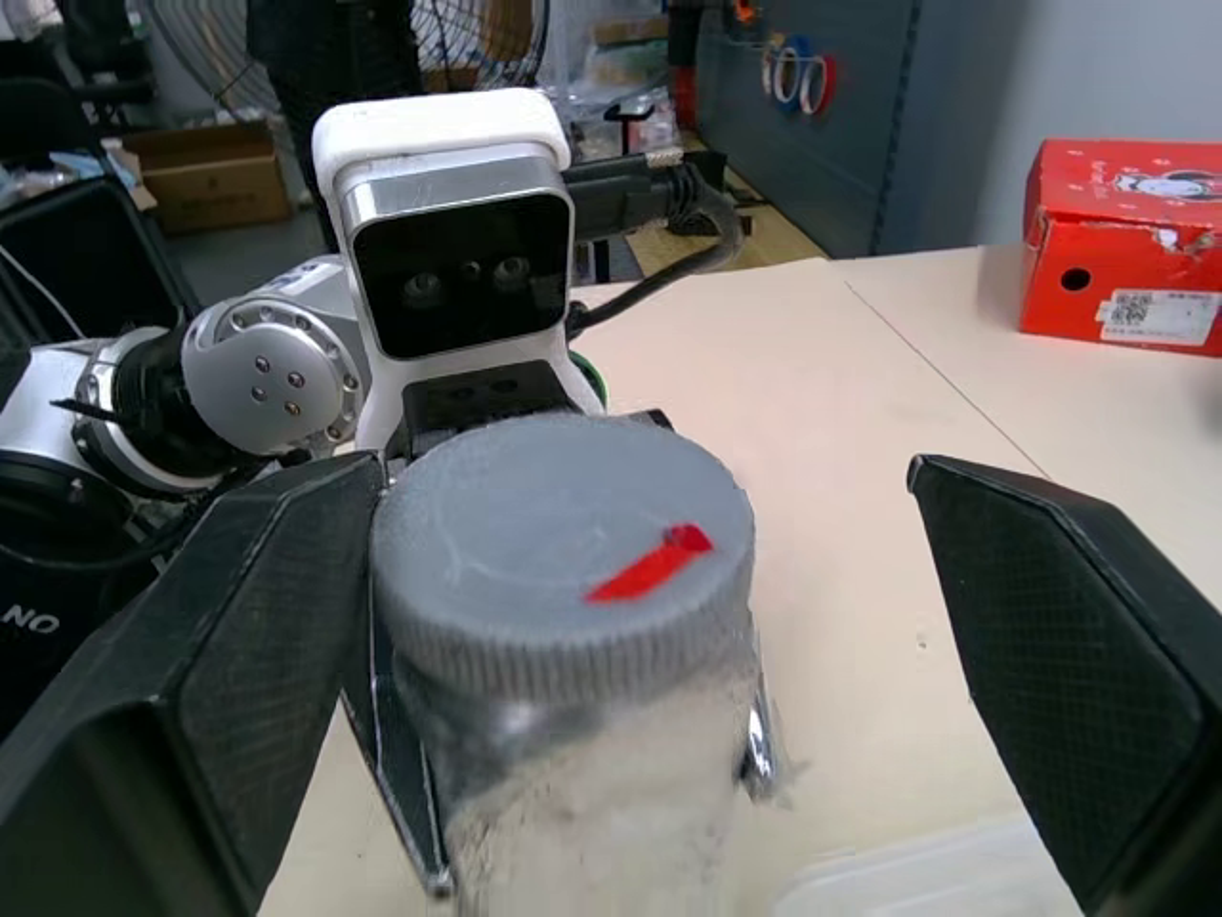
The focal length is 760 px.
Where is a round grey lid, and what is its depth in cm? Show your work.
Position in the image: (527, 514)
Opposite edges: (371, 558), (751, 558)
Apparent size = 751 - 371 = 380 px
Actual size ≈ 4.3 cm
Distance from the camera = focal length · actual size / apparent size = 760 · 4.3 / 380 = 8.6 cm
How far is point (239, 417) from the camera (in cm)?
26.9
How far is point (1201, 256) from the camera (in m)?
0.490
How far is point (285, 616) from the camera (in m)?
0.068
